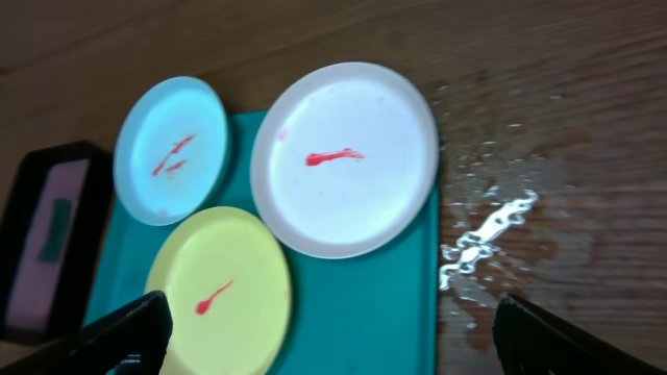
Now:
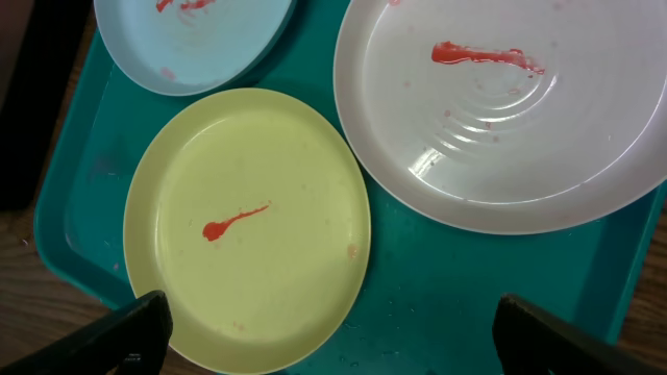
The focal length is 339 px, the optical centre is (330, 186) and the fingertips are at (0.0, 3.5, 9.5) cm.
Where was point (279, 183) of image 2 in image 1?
[238, 264]
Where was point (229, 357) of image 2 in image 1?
out of view
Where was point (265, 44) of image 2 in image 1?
[214, 179]
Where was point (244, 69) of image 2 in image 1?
[205, 197]
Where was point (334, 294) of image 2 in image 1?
[279, 328]
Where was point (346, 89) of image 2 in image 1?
[263, 193]
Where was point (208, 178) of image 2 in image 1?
[195, 272]
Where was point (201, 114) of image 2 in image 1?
[185, 230]
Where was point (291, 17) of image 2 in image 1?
[229, 160]
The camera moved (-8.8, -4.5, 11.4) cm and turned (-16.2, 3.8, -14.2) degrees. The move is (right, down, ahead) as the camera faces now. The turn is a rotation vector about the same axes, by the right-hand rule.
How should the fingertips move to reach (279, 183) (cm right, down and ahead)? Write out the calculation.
Match in image 1: (238, 264)
Lens distortion: small
Corrected for the turn = (238, 264) rotated by (16.2, -3.8, 14.2) degrees = (210, 141)
Shift in x = 210 - 279 = -69 px
Pixels from centre = 210 - 330 = -120 px
Depth = (focal length * move right - pixels from centre * move ahead) / shift = (339 * (-8.8) - (-120) * 11.4) / (-69) = (-2983.2 - (-1368)) / (-69) = -1615.2 / (-69) = 23.4 cm
Right of the camera = (x - centre x) * depth / focal length = (279 - 330) * 23.4 / 339 = -3.5 cm
Down from the camera = (y - centre y) * depth / focal length = (183 - 186) * 23.4 / 339 = -0.2 cm
Offset = (right, down, depth) - fingertips = (-3.5, -0.2, 23.4) - (0.0, 3.5, 9.5) = (-3.5, -3.7, 13.9) cm
Between the fingers? no
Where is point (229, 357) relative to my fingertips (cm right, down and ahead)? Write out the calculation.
Match in image 1: out of view, so can't triangulate
Depth ≈ 22.3 cm
Right of the camera ≈ -6.7 cm
Down from the camera ≈ 11.4 cm
Offset = (right, down, depth) - fingertips = (-6.7, 11.4, 22.3) - (0.0, 3.5, 9.5) = (-6.7, 7.9, 12.8) cm
Between the fingers? no
